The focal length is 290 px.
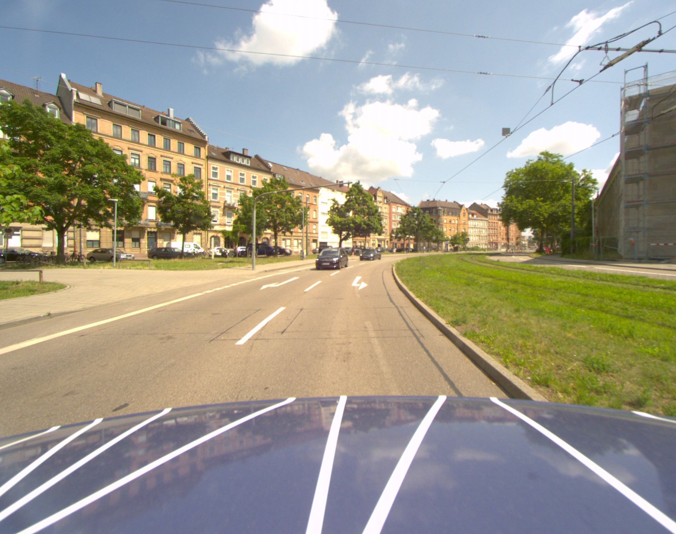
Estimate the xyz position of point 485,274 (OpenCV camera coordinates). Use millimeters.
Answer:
(7889, 352, 15558)

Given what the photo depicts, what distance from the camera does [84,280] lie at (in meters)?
14.9

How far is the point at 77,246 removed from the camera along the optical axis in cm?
3516

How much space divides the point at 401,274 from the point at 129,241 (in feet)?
129

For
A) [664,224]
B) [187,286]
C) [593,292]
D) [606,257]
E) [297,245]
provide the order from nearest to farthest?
[593,292] → [187,286] → [664,224] → [606,257] → [297,245]

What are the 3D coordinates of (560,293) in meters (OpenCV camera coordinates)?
(7.10, 0.84, 9.24)

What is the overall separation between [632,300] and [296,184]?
5994cm

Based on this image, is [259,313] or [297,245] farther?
[297,245]

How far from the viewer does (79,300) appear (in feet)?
32.2

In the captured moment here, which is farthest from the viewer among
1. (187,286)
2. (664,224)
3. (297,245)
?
(297,245)

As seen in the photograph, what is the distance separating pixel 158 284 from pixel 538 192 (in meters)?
54.6

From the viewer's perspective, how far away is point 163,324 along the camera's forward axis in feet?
22.9

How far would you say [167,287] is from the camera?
1305cm

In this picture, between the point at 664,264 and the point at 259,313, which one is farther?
the point at 664,264

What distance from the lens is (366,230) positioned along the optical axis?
5130 centimetres

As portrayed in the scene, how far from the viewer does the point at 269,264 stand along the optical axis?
27105 mm

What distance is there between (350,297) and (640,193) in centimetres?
2848

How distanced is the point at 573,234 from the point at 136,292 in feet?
129

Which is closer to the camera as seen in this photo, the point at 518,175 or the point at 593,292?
the point at 593,292

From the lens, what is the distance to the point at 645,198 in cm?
2069

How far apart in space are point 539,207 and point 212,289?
159ft

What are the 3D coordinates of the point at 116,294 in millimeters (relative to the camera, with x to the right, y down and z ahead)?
(-8143, 983, 11026)

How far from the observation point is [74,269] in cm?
1995
